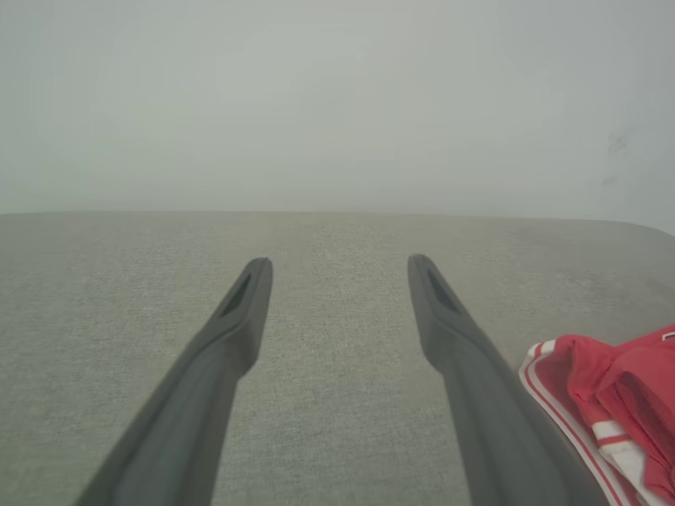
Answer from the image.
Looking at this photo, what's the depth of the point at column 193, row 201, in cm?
Roughly 61.1 centimetres from the viewpoint.
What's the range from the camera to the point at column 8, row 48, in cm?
46.0 centimetres.
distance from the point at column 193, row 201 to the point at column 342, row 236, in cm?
Roughly 34.3 centimetres.
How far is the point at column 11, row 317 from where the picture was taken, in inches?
Around 10.0 inches.
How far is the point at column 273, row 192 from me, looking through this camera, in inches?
Estimated at 24.5 inches.
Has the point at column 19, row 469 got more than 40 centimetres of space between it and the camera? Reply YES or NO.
NO
